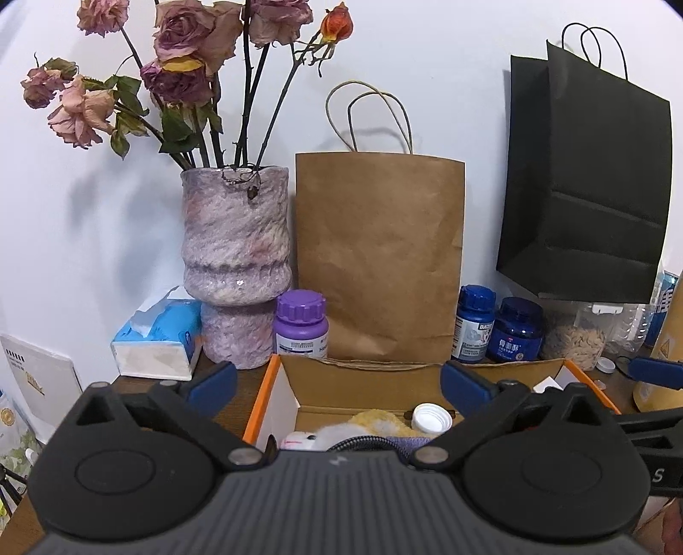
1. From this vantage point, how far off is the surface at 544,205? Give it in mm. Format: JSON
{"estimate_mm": 301}
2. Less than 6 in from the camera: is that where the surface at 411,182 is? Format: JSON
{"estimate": false}
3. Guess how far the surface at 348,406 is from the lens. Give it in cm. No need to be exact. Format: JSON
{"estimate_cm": 31}
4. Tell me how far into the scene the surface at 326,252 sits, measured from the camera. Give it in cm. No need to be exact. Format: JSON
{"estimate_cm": 37}
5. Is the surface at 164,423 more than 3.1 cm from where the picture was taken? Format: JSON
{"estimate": true}
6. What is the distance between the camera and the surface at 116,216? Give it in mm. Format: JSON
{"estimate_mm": 421}
